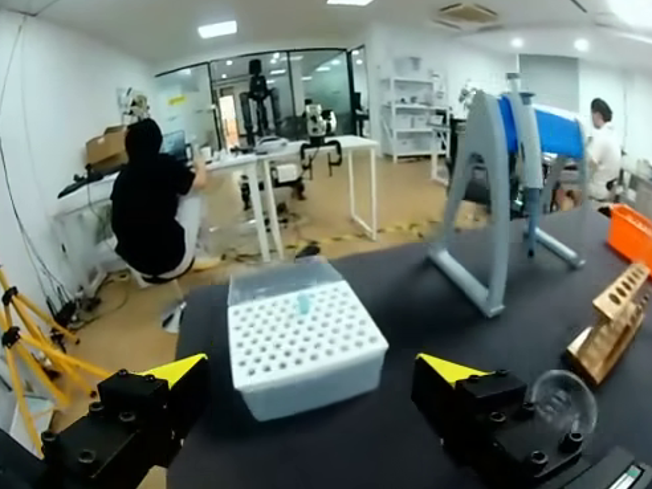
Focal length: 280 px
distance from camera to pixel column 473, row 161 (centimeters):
32
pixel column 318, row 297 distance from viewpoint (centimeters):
28
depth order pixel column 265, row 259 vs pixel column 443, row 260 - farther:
pixel column 265, row 259
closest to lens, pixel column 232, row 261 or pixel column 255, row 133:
pixel column 232, row 261
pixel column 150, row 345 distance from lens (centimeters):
127
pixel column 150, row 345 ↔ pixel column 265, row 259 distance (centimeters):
98
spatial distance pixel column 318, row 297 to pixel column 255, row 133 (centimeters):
296
